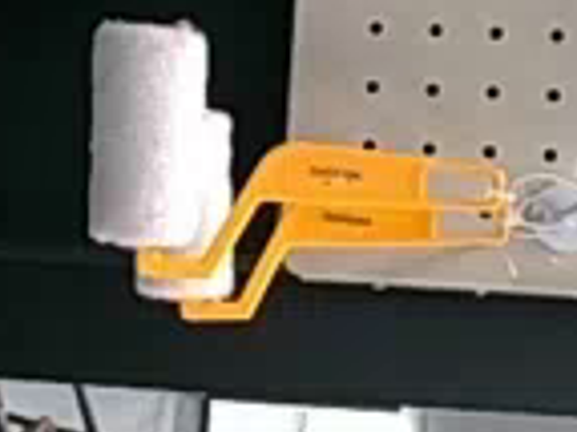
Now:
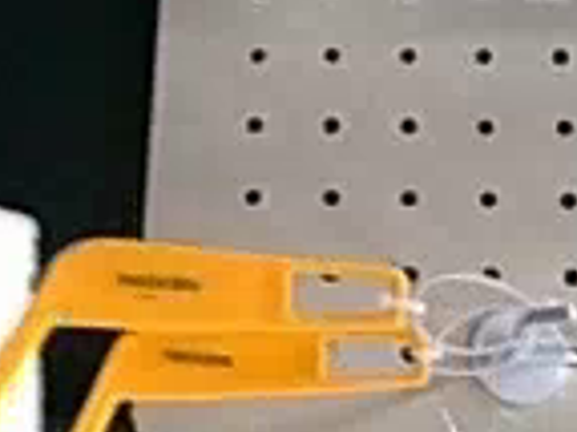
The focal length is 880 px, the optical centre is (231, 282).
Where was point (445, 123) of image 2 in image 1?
[526, 31]
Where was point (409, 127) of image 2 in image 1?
[497, 33]
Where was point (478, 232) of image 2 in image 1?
[543, 122]
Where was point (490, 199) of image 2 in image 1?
[555, 96]
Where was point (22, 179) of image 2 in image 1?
hidden
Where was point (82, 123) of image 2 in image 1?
[224, 9]
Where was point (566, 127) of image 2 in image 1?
out of view
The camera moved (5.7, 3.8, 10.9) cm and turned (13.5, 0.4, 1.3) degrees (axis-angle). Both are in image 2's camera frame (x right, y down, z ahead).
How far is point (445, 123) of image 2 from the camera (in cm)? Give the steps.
Same point in image 1: (526, 31)
Lens distortion: small
Corrected for the turn = (526, 31) rotated by (-13.5, -0.4, -1.3) degrees = (505, 239)
Disparity in y = 239 − 123 = 116 px
Pixels from centre = 239 − 282 = -43 px
Depth = (focal length × move down − pixels from centre × move ahead) / disparity = (880 × 3.8 − (-43) × 10.9) / 116 = (3344 − (-468.7)) / 116 = 3812.7 / 116 = 32.9 cm
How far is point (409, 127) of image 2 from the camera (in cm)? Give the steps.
Same point in image 1: (497, 33)
Lens distortion: small
Corrected for the turn = (497, 33) rotated by (-13.5, -0.4, -1.3) degrees = (477, 241)
Disparity in y = 241 − 127 = 114 px
Pixels from centre = 241 − 282 = -41 px
Depth = (focal length × move down − pixels from centre × move ahead) / disparity = (880 × 3.8 − (-41) × 10.9) / 114 = (3344 − (-446.9)) / 114 = 3790.9 / 114 = 33.3 cm
